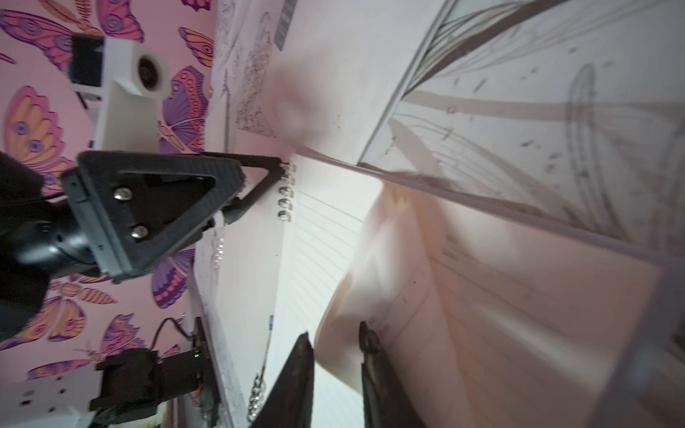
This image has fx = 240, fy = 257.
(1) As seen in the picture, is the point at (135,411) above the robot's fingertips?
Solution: no
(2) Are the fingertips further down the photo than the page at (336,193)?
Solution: yes
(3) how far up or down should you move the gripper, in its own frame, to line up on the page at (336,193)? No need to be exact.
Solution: up: 0.03 metres
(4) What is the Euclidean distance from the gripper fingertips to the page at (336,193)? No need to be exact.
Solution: approximately 0.08 metres
